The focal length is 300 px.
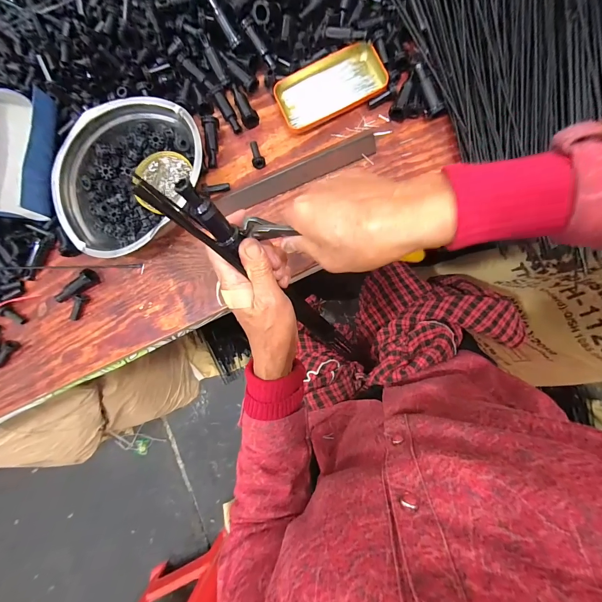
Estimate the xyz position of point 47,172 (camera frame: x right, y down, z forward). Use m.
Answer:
(-0.334, -0.169, 0.400)

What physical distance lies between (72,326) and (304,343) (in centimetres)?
37.4

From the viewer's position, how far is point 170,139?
41.9 centimetres

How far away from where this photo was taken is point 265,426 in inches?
11.86

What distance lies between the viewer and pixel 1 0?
0.490m

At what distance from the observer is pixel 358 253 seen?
21.0 centimetres

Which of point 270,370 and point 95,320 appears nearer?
point 270,370

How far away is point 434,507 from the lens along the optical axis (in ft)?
0.635

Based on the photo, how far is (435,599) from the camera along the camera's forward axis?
0.146 m

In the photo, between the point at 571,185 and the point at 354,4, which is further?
the point at 354,4

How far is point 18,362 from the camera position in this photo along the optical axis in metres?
0.458

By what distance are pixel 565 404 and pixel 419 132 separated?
1068mm

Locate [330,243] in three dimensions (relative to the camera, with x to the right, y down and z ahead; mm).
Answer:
(21, -41, 217)

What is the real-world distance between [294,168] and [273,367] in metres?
0.271

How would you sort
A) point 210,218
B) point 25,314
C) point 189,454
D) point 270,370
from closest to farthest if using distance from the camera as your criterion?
point 210,218
point 270,370
point 25,314
point 189,454

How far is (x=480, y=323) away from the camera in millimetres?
487

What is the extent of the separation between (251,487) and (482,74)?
54.6 cm

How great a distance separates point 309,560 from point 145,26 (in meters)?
0.621

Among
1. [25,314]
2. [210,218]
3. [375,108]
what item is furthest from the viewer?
[25,314]

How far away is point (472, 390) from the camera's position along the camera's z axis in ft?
1.347

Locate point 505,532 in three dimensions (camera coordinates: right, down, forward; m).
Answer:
(0.109, 0.124, 0.162)

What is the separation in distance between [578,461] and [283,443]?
23.5 centimetres

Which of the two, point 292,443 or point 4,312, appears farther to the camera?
point 4,312
